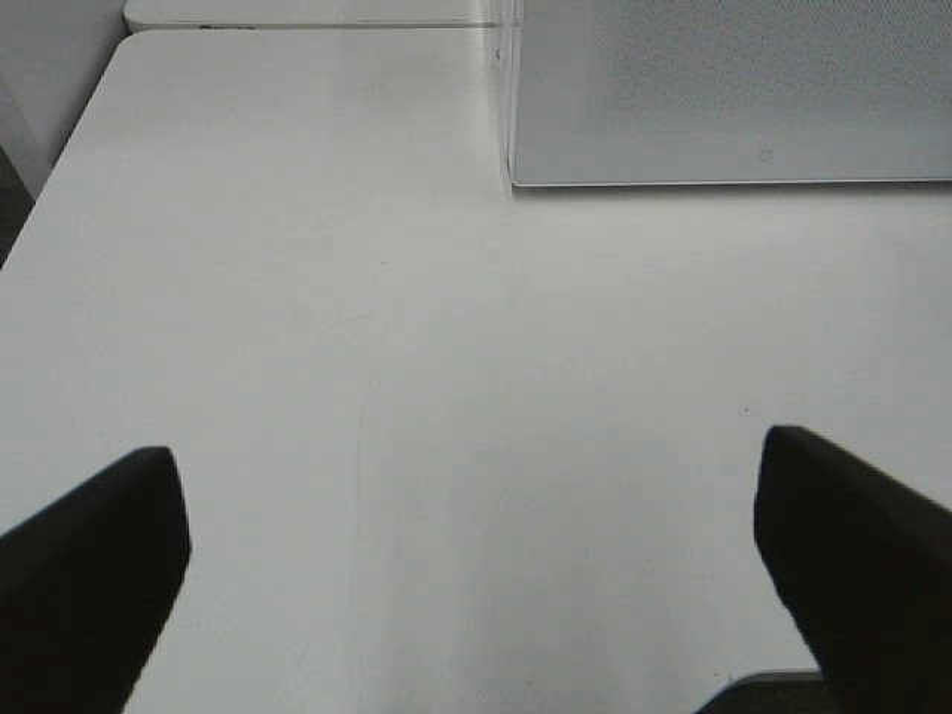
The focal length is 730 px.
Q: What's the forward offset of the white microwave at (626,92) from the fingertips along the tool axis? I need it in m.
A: 0.396 meters
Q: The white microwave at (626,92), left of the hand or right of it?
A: Right
